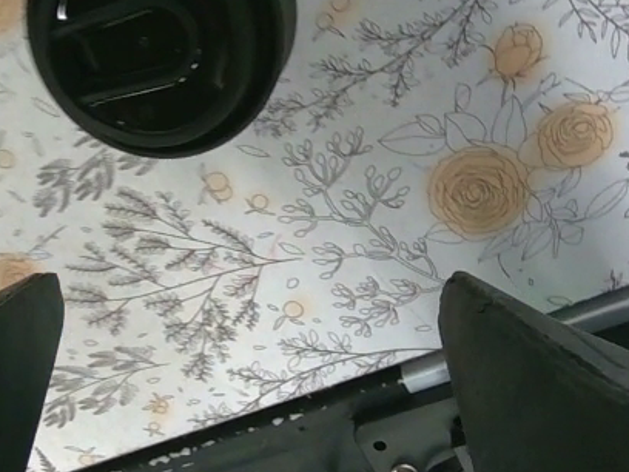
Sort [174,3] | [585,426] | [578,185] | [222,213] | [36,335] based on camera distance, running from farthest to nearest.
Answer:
[222,213] > [578,185] > [174,3] > [36,335] > [585,426]

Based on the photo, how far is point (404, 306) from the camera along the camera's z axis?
303 mm

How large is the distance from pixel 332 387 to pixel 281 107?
0.141 meters

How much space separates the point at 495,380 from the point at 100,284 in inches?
9.30

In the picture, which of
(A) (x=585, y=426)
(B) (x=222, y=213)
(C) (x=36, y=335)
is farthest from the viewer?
(B) (x=222, y=213)

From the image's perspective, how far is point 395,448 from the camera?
0.325 metres

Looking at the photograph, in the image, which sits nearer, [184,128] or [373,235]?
[184,128]

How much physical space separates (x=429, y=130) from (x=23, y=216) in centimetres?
18.8

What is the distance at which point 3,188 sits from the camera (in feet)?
0.973

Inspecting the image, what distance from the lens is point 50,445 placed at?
36.6 centimetres

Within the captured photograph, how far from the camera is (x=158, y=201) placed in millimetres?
292

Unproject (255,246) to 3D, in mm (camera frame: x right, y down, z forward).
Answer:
(-27, 4, 297)

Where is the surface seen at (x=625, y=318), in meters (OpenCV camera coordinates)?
(0.129, 0.034, 0.294)

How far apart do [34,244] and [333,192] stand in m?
0.146

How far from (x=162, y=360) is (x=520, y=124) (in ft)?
0.653

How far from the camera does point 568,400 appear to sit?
0.093m

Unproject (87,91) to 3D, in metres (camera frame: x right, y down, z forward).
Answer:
(-0.075, -0.048, 0.213)

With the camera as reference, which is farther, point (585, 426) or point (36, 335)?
point (36, 335)

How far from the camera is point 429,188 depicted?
27.7 centimetres

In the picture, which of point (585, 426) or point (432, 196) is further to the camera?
point (432, 196)

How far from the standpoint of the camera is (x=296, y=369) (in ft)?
1.066

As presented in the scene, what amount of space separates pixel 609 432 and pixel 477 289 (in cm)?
5.2

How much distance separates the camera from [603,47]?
247mm
